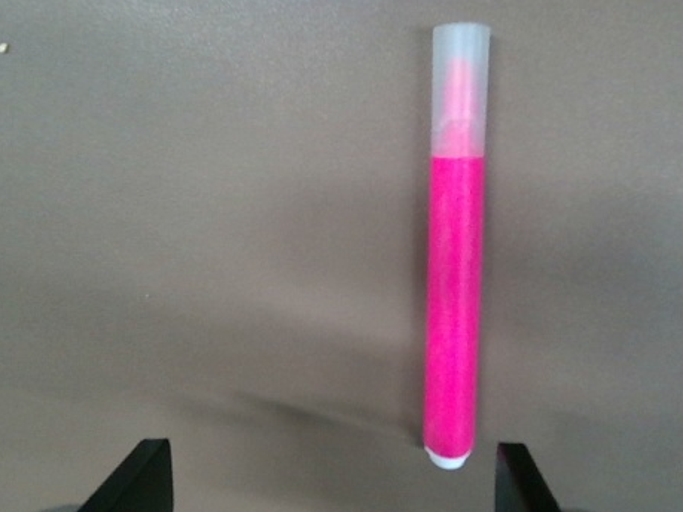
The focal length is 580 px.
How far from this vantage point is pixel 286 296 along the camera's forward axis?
0.603ft

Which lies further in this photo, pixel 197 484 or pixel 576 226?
pixel 197 484

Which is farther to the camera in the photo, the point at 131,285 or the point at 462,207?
the point at 131,285

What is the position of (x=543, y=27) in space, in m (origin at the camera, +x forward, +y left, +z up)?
(0.157, -0.057, 0.064)

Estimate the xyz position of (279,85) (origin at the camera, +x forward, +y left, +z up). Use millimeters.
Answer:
(169, 18, 50)

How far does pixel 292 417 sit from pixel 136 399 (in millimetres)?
53

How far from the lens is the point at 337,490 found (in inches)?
7.81

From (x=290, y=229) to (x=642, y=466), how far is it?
5.48 inches

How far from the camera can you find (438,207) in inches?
6.38

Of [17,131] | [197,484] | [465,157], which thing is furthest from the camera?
[197,484]

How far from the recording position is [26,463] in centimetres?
20.8

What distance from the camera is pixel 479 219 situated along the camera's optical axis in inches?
6.45

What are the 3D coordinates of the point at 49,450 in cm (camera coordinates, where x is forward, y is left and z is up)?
(20.6, 10.1, -6.7)

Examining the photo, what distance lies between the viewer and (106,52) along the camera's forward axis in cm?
17.2

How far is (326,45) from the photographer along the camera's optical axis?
165 mm

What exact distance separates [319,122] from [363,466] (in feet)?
0.374

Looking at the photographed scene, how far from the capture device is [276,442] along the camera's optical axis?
0.644 feet

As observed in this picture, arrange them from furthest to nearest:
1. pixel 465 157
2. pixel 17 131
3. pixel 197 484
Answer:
pixel 197 484 > pixel 17 131 > pixel 465 157

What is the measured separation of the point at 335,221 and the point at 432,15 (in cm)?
6.5

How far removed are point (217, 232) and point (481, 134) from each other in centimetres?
8.5

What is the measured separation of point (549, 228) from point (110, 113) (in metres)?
0.136

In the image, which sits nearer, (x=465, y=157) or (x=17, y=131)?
(x=465, y=157)

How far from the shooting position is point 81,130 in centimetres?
17.8
